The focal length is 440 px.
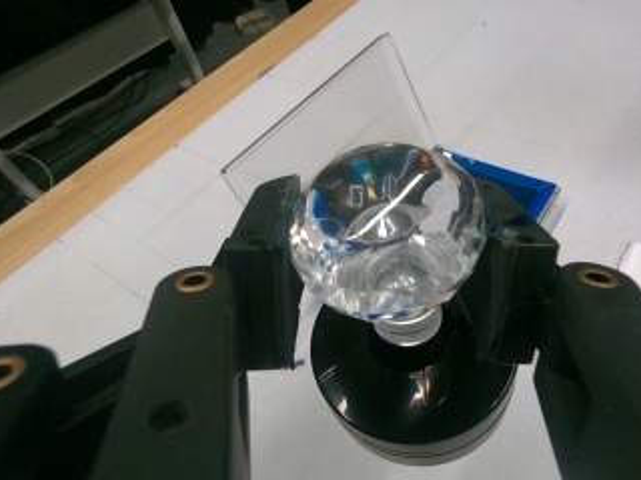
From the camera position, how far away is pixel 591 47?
361mm

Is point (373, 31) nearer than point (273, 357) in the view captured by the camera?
No

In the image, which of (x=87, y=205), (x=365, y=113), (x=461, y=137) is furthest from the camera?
(x=87, y=205)

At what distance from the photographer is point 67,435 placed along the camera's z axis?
0.210ft

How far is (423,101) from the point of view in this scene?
1.188 feet

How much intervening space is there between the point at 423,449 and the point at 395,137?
0.222 metres

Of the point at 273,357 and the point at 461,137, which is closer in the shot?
the point at 273,357

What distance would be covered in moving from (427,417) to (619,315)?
46 millimetres

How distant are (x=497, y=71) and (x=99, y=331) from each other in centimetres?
36.7

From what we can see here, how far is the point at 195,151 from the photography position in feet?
1.261

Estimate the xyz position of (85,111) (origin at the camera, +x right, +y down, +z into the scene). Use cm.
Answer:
(-92.0, -50.8, 177.4)

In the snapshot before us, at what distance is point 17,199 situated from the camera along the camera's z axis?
61.39 inches

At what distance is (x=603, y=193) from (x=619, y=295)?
23.5 cm

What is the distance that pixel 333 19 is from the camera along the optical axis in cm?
51.9

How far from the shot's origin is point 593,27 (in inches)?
14.92

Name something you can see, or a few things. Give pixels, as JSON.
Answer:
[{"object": "clear faceted crystal knob", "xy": [387, 229]}]

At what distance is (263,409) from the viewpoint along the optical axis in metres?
0.223

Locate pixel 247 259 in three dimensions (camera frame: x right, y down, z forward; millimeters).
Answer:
(-13, 3, 80)
